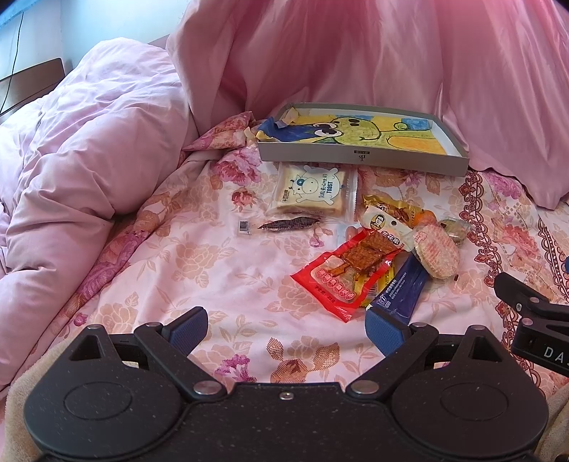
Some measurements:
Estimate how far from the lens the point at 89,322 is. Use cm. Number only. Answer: 24.9
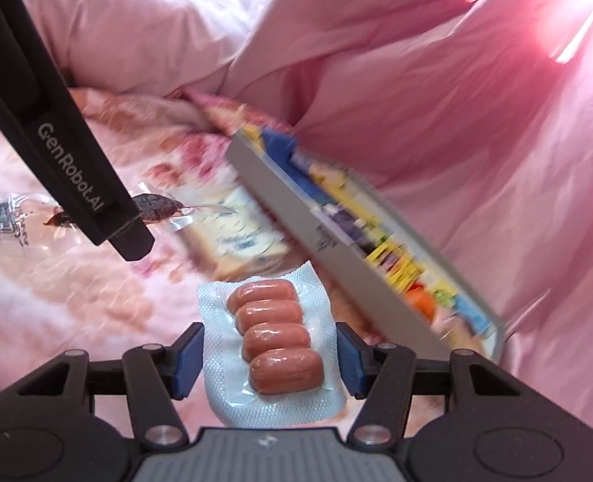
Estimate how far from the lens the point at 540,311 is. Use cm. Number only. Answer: 41.3
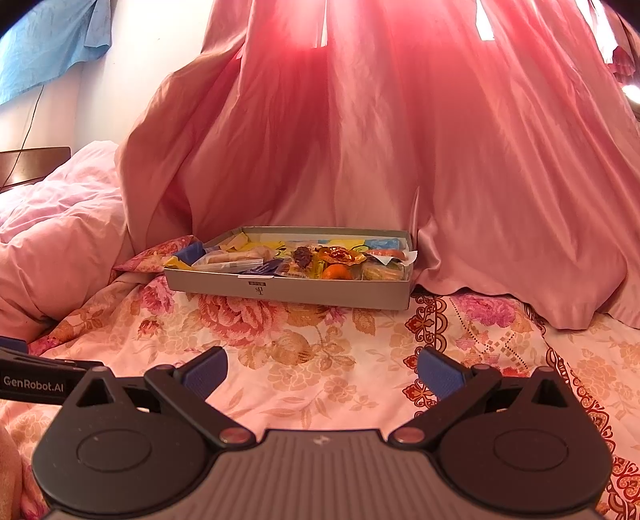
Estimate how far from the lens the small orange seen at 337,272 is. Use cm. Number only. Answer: 34.3
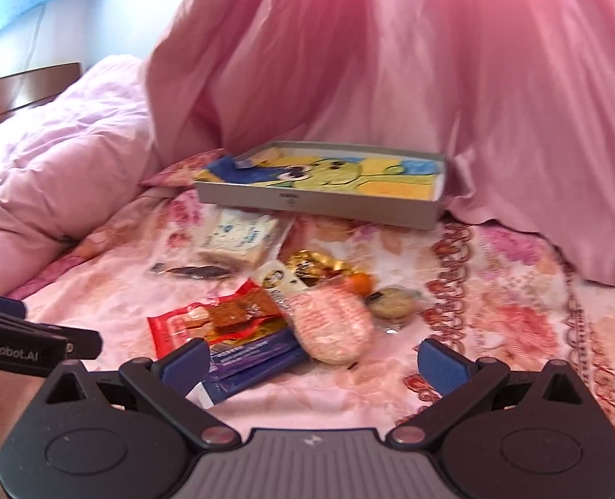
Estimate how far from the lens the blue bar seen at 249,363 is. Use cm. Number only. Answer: 25.8
